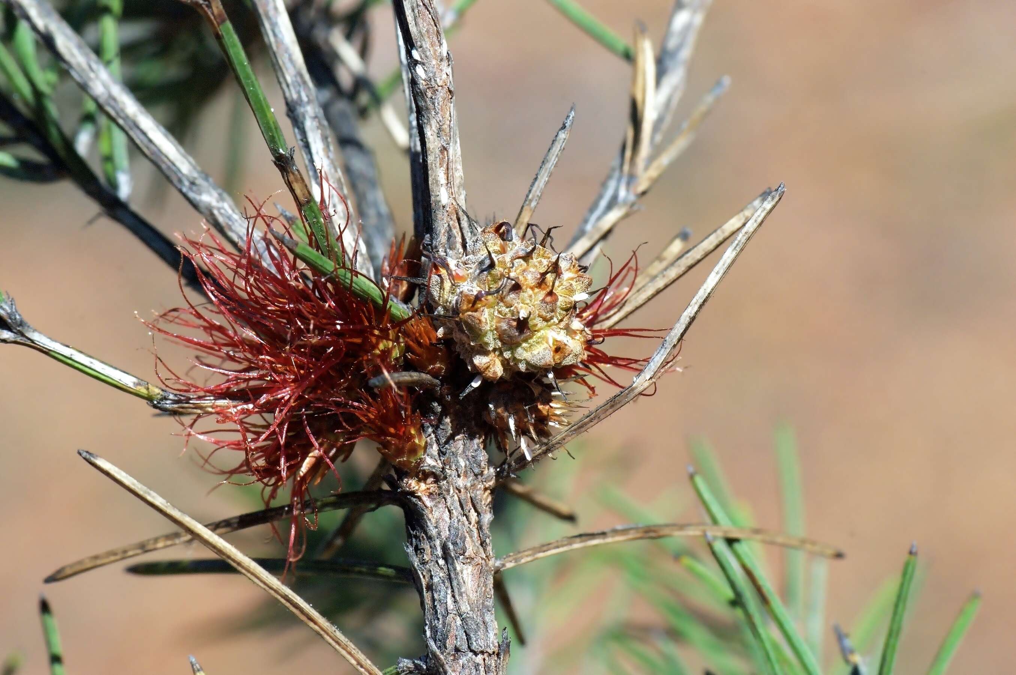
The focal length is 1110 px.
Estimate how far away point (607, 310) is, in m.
0.09
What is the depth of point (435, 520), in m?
0.08
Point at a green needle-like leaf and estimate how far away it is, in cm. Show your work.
Pixel: (345, 276)
Opposite edges: (268, 230), (409, 316)
Size in pixels = √((409 − 268)² + (316 − 230)²) = 165 px
Actual size ≈ 1.1 cm
Distance = focal length × actual size / size in pixels = 1110 × 1.1 / 165 = 7.4 cm
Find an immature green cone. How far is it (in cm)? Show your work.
Pixel: (513, 305)
Opposite edges: (434, 262), (584, 343)
Size in pixels = √((584 − 434)² + (343 − 262)²) = 170 px
Actual size ≈ 1.2 cm
Distance = focal length × actual size / size in pixels = 1110 × 1.2 / 170 = 7.8 cm
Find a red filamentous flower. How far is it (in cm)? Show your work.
Pixel: (295, 365)
Opposite edges: (185, 253), (411, 466)
Size in pixels = √((411 − 185)² + (466 − 253)²) = 311 px
Actual size ≈ 2.3 cm
Distance = focal length × actual size / size in pixels = 1110 × 2.3 / 311 = 8.2 cm
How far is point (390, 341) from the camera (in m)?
0.08
